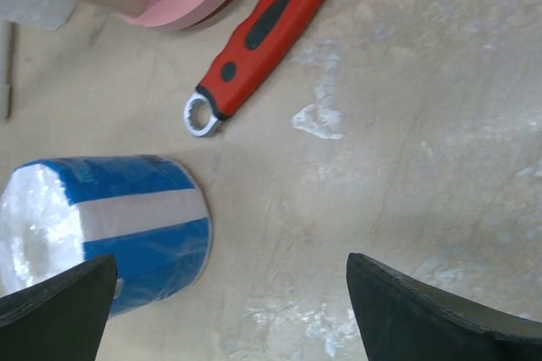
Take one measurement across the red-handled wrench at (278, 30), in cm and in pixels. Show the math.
Physical size ≈ 3.2 cm
Endpoints: (253, 10), (293, 42)
Size in pixels = √((293 - 253)² + (42 - 10)²) = 51 px
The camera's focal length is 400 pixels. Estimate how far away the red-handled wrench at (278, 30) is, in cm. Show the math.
Depth = focal length × physical size / size in pixels = 400 × 3.2 / 51 = 25.1 cm
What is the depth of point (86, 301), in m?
0.115
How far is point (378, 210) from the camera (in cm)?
21.6
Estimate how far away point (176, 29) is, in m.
0.284
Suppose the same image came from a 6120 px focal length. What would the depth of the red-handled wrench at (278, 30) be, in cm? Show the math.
Depth = focal length × physical size / size in pixels = 6120 × 3.2 / 51 = 384.0 cm
